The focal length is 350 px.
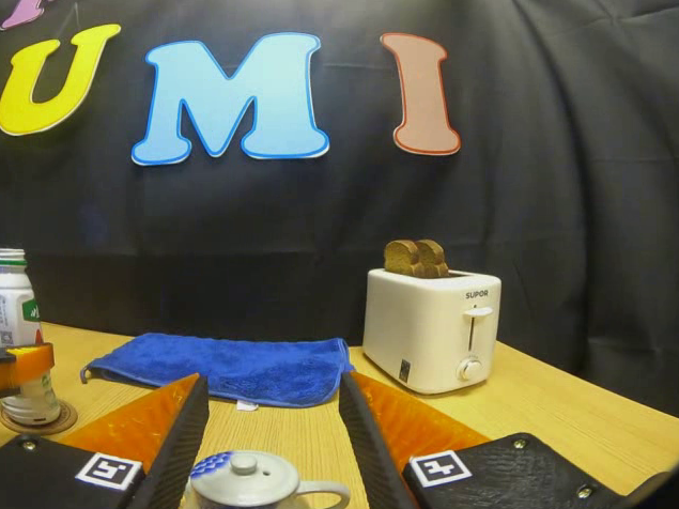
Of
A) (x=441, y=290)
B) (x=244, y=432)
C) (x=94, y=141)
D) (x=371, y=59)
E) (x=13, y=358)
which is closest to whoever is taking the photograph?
(x=13, y=358)

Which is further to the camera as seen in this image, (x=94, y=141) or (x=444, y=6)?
(x=444, y=6)

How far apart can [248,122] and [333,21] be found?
344 mm

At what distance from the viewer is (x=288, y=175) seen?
22.06 inches

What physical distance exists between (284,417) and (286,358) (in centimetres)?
11.0

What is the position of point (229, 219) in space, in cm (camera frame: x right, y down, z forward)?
(-18.4, -6.6, 54.5)

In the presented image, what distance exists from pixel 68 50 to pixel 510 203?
41.32 inches

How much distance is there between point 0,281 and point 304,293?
457 mm

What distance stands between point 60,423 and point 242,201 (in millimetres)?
468

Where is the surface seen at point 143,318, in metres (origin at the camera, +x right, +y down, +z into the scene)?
(-0.347, 0.139, 0.529)

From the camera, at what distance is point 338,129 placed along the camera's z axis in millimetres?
575

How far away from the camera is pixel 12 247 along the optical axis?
1.521 feet

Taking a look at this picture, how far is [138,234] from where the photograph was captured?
1.697ft

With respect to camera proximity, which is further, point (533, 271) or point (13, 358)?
point (533, 271)

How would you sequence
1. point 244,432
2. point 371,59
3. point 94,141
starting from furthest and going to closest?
point 371,59 > point 94,141 > point 244,432

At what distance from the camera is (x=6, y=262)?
190 millimetres

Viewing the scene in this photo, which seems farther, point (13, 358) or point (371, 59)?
point (371, 59)

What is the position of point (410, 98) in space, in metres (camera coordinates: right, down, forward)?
(0.156, -0.343, 0.602)

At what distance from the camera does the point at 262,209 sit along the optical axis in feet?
1.819

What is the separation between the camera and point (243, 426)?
30.1cm

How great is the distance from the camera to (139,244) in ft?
1.702

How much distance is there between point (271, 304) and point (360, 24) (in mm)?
691

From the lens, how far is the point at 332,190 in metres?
0.575
